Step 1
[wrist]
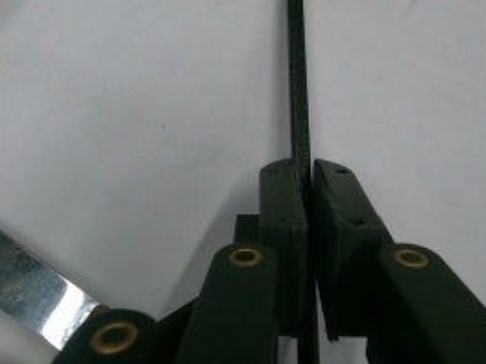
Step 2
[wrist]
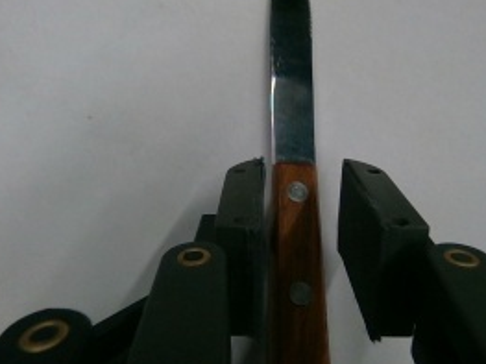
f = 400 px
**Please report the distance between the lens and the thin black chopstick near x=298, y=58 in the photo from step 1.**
12.8 centimeters

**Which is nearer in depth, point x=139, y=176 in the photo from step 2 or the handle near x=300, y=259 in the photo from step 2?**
The handle near x=300, y=259 in the photo from step 2

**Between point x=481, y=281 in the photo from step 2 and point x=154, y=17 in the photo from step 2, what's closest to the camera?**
Point x=481, y=281 in the photo from step 2

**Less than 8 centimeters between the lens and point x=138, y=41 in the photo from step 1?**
No

